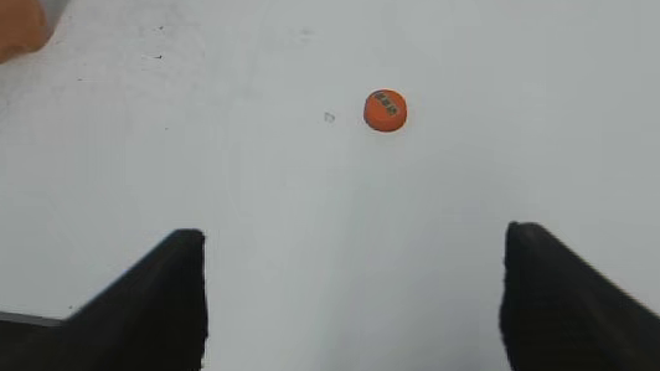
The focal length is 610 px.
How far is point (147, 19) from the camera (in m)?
0.464
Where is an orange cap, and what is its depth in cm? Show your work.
Pixel: (386, 104)
Opposite edges: (365, 110), (406, 110)
Size in the image = 406 − 365 = 41 px
Real size ≈ 2.8 cm
Distance from the camera = focal length × real size ÷ size in the image = 610 × 2.8 ÷ 41 = 41.7 cm
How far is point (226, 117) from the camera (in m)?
0.417
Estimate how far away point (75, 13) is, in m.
0.464
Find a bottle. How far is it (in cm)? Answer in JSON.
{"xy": [5, 26], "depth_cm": 40.8}
